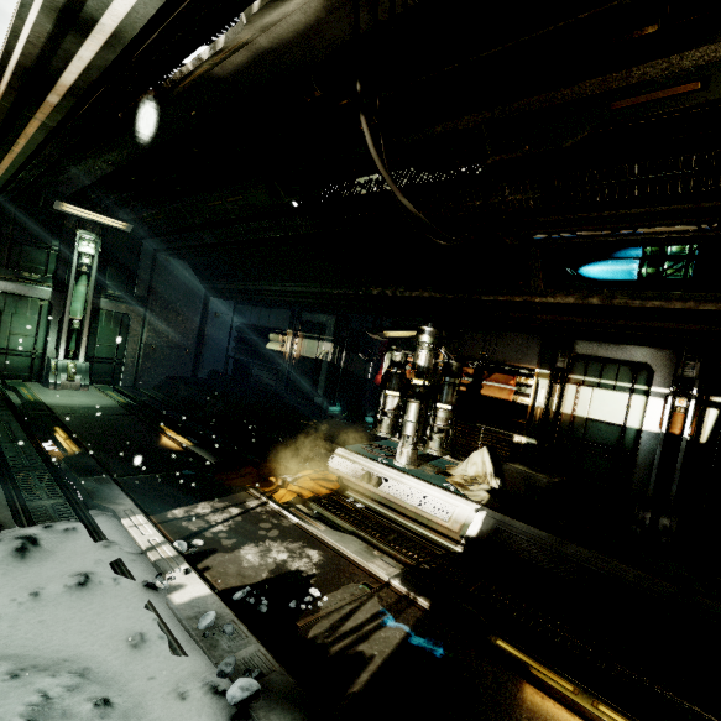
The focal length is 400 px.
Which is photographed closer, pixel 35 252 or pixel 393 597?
pixel 393 597

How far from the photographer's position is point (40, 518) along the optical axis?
4.01 meters

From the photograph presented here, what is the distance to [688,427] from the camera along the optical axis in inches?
205

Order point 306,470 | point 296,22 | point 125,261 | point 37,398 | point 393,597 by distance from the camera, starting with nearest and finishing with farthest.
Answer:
point 296,22, point 393,597, point 306,470, point 37,398, point 125,261

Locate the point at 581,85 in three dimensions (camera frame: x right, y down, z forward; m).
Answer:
(1.82, -2.24, 3.26)

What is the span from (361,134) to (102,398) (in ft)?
28.9

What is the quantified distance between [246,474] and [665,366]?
20.9ft

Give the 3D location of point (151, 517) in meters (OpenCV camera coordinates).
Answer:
(-2.33, 1.77, 4.44)

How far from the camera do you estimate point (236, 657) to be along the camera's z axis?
2661 mm

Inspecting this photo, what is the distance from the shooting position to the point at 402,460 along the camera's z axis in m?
6.66

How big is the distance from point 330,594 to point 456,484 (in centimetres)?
300

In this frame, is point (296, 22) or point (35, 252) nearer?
point (296, 22)

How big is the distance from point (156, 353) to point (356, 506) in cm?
936

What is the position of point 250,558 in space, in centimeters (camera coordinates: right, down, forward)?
(-110, 200, 396)

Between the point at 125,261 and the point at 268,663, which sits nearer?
the point at 268,663

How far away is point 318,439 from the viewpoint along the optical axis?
766 centimetres

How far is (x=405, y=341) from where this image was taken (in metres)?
8.79

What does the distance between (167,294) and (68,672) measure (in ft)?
37.9

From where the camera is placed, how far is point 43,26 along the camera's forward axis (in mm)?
2847

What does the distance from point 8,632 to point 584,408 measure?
7.00m

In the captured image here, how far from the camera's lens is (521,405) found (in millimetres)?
7058

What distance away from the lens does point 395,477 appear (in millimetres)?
6272

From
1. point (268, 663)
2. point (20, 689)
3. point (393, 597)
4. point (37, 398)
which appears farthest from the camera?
point (37, 398)
